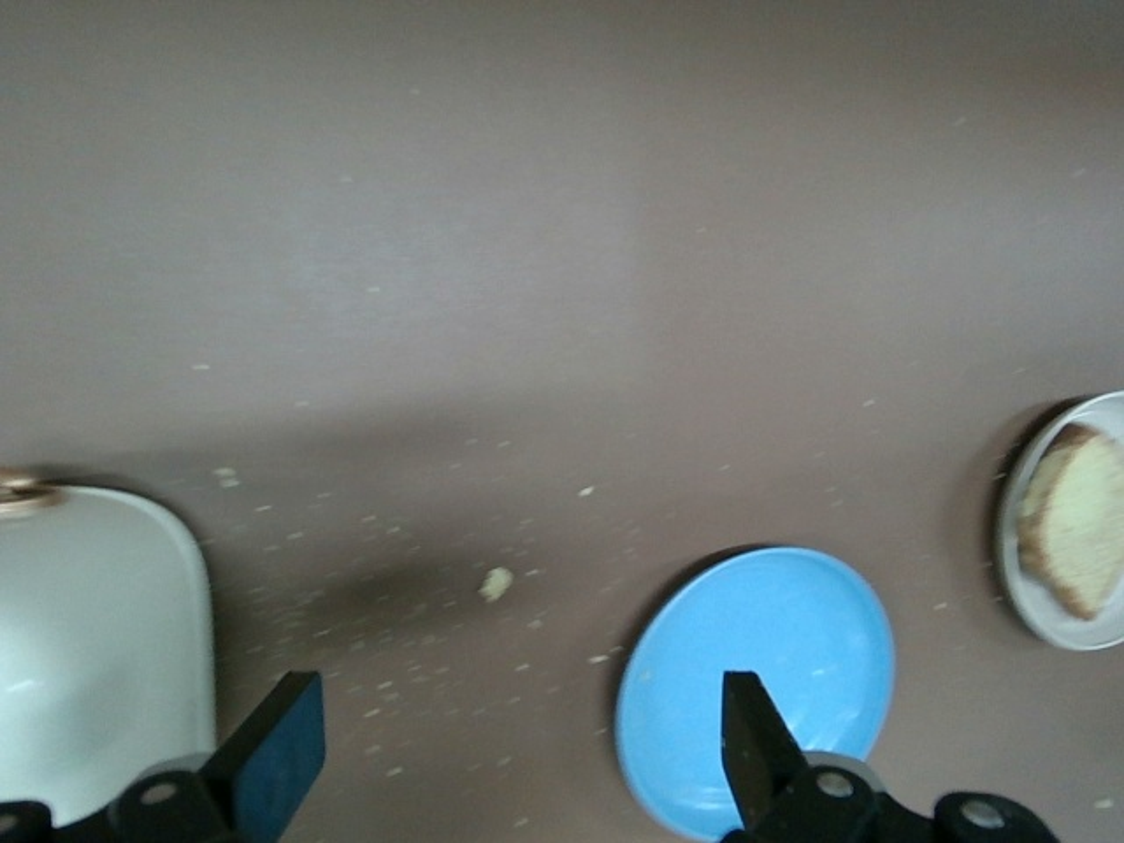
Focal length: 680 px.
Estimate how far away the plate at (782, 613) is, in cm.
45.3
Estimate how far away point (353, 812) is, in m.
0.393
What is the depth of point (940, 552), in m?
0.495
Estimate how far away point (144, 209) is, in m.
0.327
